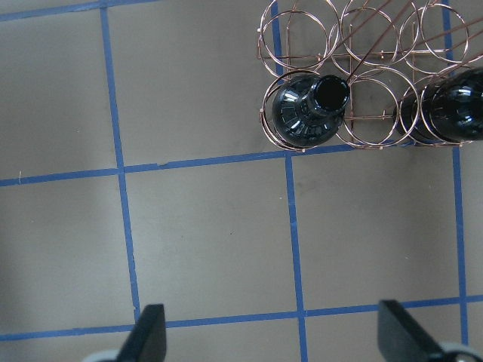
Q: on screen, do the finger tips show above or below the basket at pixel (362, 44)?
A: below
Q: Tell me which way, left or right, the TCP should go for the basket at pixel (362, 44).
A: right
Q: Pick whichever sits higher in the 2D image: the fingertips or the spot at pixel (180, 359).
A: the fingertips
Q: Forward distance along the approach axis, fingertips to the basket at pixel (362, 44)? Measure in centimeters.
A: 34.4 centimeters
